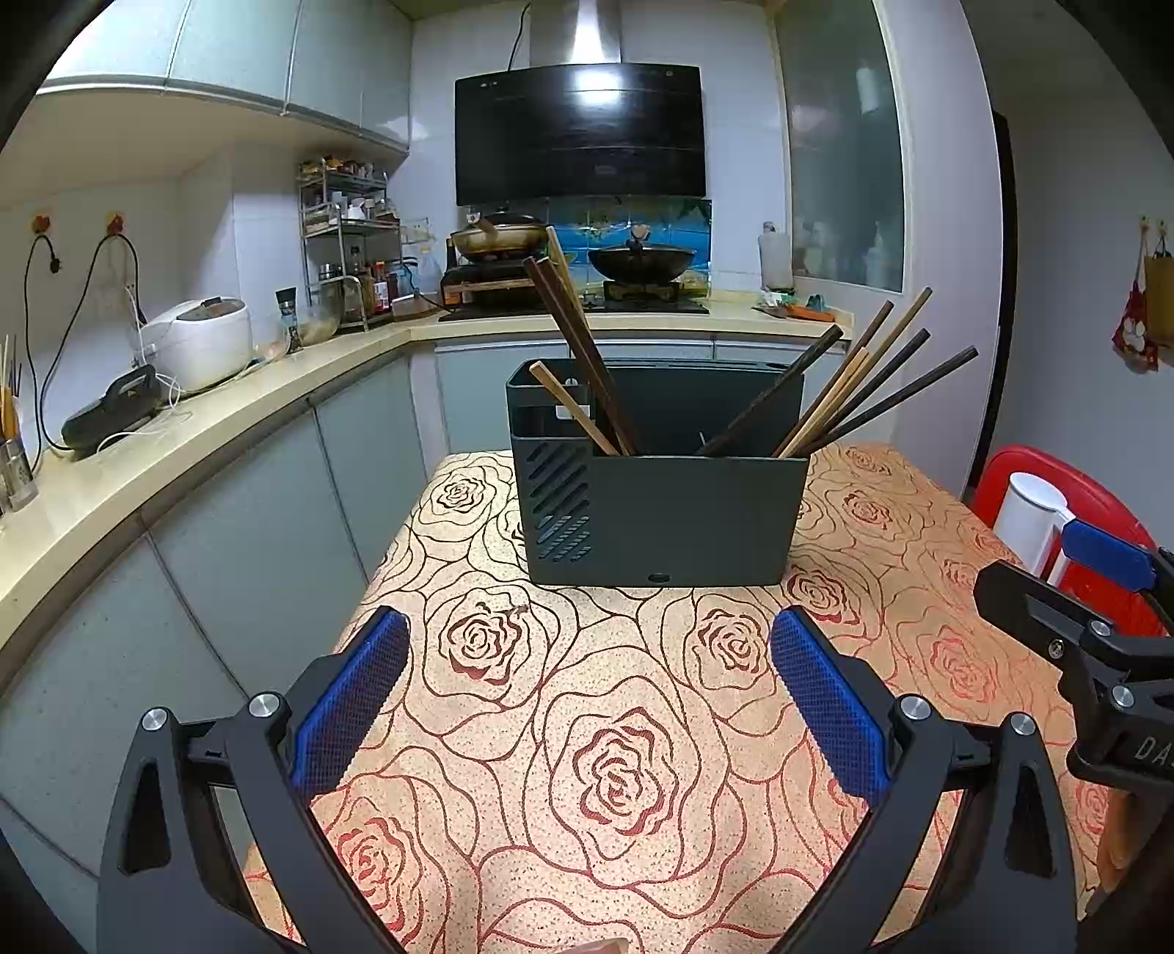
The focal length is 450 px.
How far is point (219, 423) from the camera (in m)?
0.482
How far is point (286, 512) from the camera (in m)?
0.659
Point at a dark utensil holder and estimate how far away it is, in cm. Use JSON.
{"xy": [662, 518], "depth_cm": 31.8}
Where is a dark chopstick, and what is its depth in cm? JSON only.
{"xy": [833, 332], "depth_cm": 21.4}
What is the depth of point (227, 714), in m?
0.445
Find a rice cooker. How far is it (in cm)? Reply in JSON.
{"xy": [218, 343], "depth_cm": 71.0}
